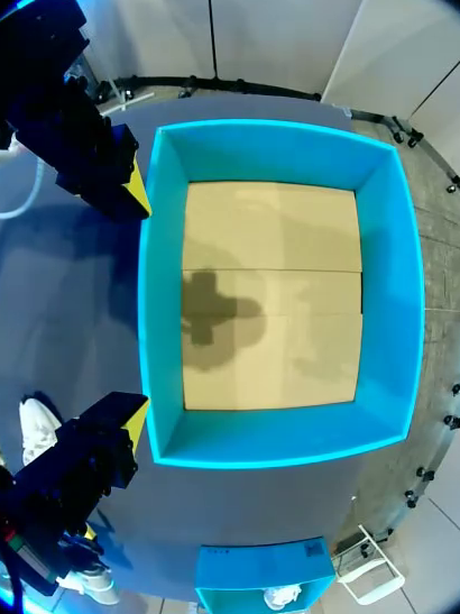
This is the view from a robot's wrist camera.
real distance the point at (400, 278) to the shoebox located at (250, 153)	24.9 cm
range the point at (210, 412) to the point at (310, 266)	26.5 cm
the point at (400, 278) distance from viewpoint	23.5 cm
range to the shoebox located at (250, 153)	26.2 cm
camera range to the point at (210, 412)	33.3 cm
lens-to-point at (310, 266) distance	33.5 cm
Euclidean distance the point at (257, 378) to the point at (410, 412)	22.1 cm
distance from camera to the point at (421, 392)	110.3 cm
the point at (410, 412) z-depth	19.9 cm
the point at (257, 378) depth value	33.7 cm
